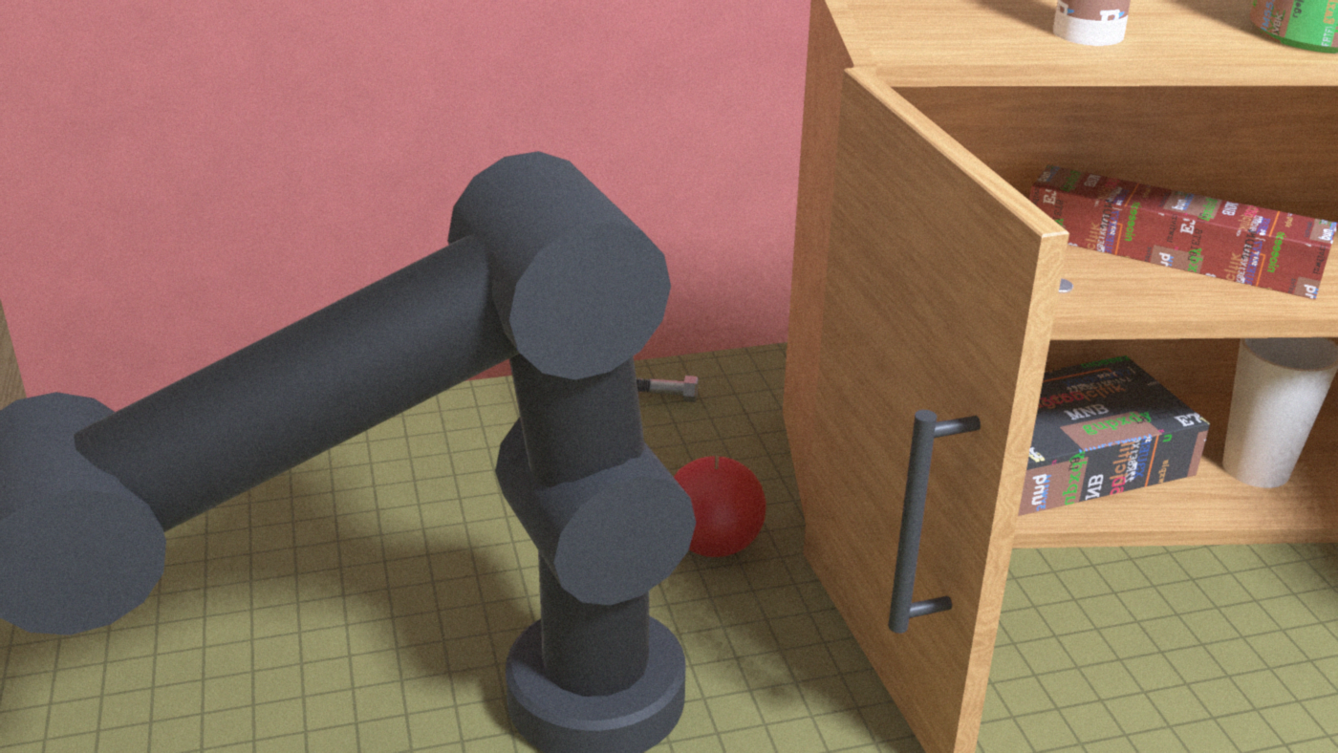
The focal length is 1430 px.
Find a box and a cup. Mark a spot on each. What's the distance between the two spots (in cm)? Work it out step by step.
Box: pixel (1187, 230), depth: about 97.7 cm
Cup: pixel (1275, 405), depth: about 102.7 cm
Offset across the image: about 14.6 cm
Depth offset = 102.7 - 97.7 = 5.0 cm
Total distance = sqrt(offset across the image^2 + depth offset^2) = sqrt(14.6^2 + 5.0^2) = 15.4 cm
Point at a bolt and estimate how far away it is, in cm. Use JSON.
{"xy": [671, 387], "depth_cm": 117.9}
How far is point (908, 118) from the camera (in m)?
0.76
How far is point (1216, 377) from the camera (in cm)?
117.4
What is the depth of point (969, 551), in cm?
76.0
